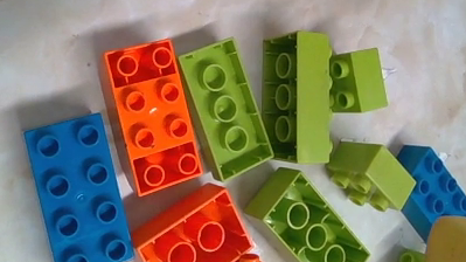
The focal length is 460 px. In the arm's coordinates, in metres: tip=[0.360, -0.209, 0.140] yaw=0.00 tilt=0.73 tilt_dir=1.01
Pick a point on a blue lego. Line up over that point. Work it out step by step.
Blue lego: at (78, 200)
Going straight down, the gripper lands at: (90, 185)
Gap right in the image ≈ -0.004 m
Gap up in the image ≈ -0.005 m
Image right, in the arm's axes = (cos(yaw), sin(yaw)) = (cos(0.00), sin(0.00)) = (1.000, 0.000)
Image up, in the arm's axes = (-sin(yaw), cos(yaw)) = (0.000, 1.000)
Move = gap right * image right + gap up * image up = -0.004 * (1.000, 0.000) + (-0.005) * (0.000, 1.000) = (-0.004, -0.005) m
New position = tip + move = (0.360, -0.209) + (-0.004, -0.005) = (0.356, -0.214) m
Distance to move = sqrt((-0.004)^2 + (-0.005)^2) = 0.006 m
Lined up before the move (within 0.02 m)? 0.006 < 0.02, so yes
